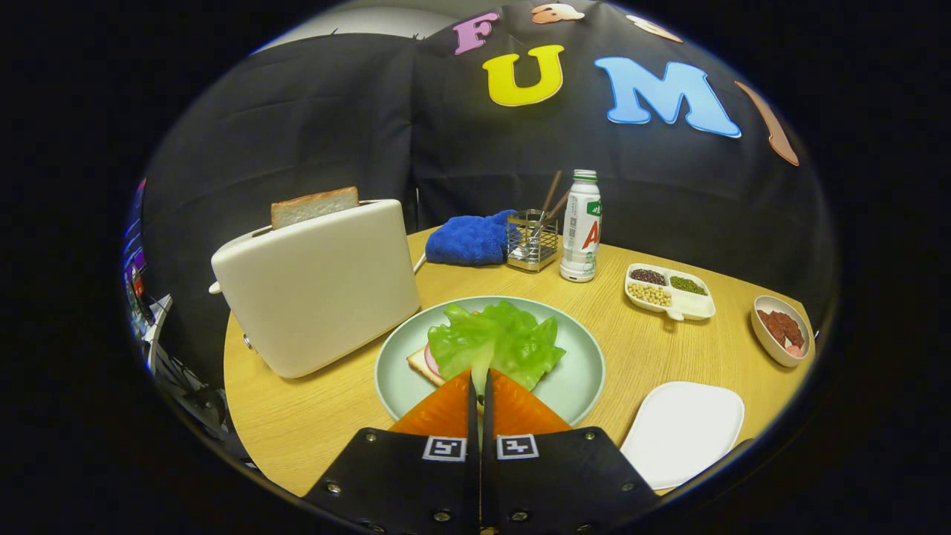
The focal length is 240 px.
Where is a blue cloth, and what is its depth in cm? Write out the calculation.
Location: (466, 242)
Opposite edges: (427, 242), (506, 236)
Size in pixels = sqrt((506 - 427)^2 + (242 - 236)^2) = 79 px
Actual size: about 15.4 cm
Distance from the camera = focal length * actual size / size in pixels = 240 * 15.4 / 79 = 46.8 cm
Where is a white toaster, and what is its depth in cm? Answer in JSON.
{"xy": [315, 283], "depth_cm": 18.4}
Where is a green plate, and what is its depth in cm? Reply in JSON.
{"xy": [569, 387], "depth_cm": 17.7}
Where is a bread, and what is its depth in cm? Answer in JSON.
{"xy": [308, 206], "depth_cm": 20.4}
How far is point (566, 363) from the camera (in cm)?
20.2
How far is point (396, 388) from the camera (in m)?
0.175
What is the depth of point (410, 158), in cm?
94.4
